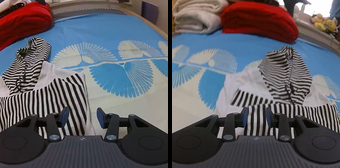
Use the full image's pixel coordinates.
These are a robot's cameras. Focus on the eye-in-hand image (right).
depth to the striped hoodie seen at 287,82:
0.35 m
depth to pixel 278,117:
0.10 m
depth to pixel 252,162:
0.04 m
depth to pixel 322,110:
0.28 m
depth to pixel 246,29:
0.62 m
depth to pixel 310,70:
0.48 m
